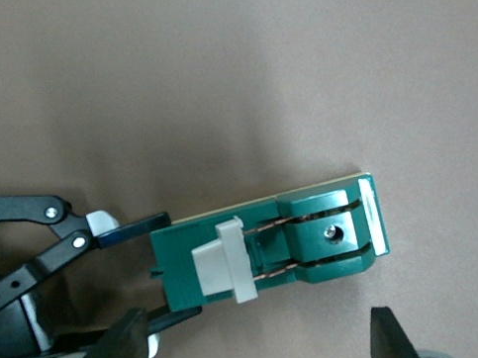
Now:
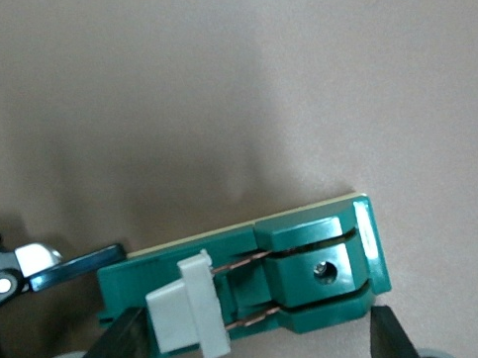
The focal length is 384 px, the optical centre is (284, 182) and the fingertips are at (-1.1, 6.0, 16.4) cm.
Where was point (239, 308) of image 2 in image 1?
[263, 264]
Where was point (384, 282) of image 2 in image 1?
[384, 247]
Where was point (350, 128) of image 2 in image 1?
[358, 117]
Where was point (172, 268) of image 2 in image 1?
[210, 231]
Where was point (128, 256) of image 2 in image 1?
[173, 222]
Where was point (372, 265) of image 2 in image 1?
[374, 232]
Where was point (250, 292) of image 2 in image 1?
[272, 251]
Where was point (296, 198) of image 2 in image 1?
[310, 176]
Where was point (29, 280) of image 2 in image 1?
[97, 239]
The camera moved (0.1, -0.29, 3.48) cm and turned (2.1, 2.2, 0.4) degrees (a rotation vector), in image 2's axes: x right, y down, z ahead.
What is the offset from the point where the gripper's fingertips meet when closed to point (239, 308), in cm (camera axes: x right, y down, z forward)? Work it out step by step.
In image 1: (263, 264)
Lens distortion: small
Corrected for the turn = (263, 264) rotated by (-2.1, -2.2, -0.4) degrees = (249, 279)
Shift in y = 279 - 308 = -29 px
Pixels from centre = 279 - 182 = 97 px
Depth = (focal length · move down - pixels from centre · move ahead) / shift = (384 · (-0.29) - 97 · 3.48) / (-29) = (-111.36 - 337.56) / (-29) = -448.92 / (-29) = 15.5 cm
Right of the camera = (x - centre x) · depth / focal length = (239 - 284) · 15.5 / 384 = -1.8 cm
Down from the camera = (y - centre y) · depth / focal length = (308 - 182) · 15.5 / 384 = 5.1 cm
Offset = (right, down, depth) - fingertips = (-1.8, 5.1, 15.5) - (-1.1, 6.0, 16.4) = (-0.7, -0.9, -0.9) cm
Between the fingers? yes
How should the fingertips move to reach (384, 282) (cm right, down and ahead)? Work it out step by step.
In image 1: (384, 247)
Lens distortion: small
Corrected for the turn = (384, 247) rotated by (-2.1, -2.2, -0.4) degrees = (370, 260)
Shift in y = 260 - 282 = -22 px
Pixels from centre = 260 - 182 = 78 px
Depth = (focal length · move down - pixels from centre · move ahead) / shift = (384 · (-0.29) - 78 · 3.48) / (-22) = (-111.36 - 271.44) / (-22) = -382.8 / (-22) = 17.4 cm
Right of the camera = (x - centre x) · depth / focal length = (384 - 284) · 17.4 / 384 = 4.5 cm
Down from the camera = (y - centre y) · depth / focal length = (282 - 182) · 17.4 / 384 = 4.5 cm
Offset = (right, down, depth) - fingertips = (4.5, 4.5, 17.4) - (-1.1, 6.0, 16.4) = (5.6, -1.5, 1.0) cm
Between the fingers? no
